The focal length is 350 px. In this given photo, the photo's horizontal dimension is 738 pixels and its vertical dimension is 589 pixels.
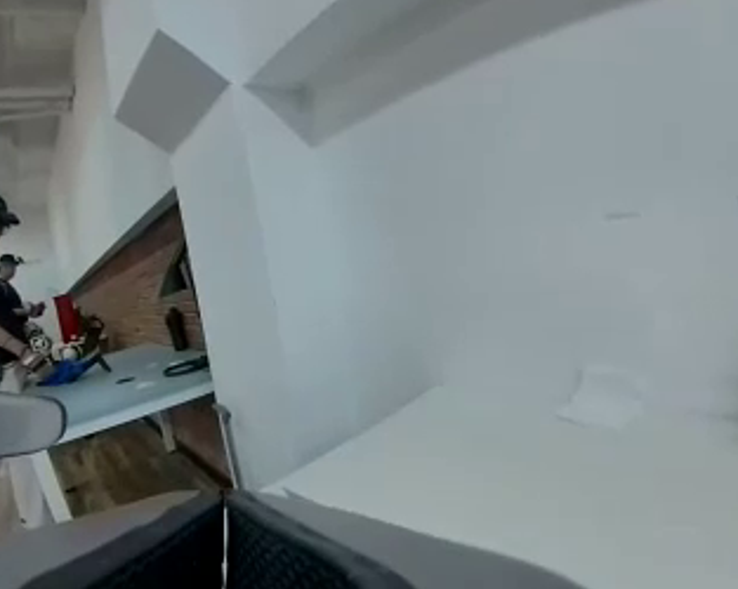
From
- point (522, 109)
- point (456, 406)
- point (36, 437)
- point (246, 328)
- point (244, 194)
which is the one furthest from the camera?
point (246, 328)

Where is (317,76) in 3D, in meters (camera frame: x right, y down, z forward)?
(-0.089, -0.496, 0.751)

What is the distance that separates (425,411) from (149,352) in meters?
1.50

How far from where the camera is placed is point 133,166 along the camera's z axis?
1.28m

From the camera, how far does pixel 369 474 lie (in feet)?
1.46

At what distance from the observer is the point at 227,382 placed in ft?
3.01

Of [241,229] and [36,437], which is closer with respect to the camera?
[36,437]

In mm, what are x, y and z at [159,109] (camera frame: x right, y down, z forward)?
(-507, -501, 757)

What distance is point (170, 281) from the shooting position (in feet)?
3.42

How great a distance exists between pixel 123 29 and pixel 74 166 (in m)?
2.21

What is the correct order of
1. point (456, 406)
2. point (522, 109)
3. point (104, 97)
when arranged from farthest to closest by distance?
point (104, 97)
point (456, 406)
point (522, 109)

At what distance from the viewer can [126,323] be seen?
84.45 inches

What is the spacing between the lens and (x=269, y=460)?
83.6 cm

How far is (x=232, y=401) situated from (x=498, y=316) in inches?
27.82

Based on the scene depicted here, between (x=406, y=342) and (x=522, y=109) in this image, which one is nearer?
(x=522, y=109)

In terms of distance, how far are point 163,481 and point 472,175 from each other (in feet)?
6.60

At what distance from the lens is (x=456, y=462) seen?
0.46 metres

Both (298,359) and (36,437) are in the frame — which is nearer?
(36,437)

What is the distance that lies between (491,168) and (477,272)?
17.4 centimetres

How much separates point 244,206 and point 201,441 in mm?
1459

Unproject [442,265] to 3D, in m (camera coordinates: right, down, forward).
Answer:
(0.136, -0.054, 0.695)

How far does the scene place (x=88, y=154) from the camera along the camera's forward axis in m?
1.75

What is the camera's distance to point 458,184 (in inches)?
25.33
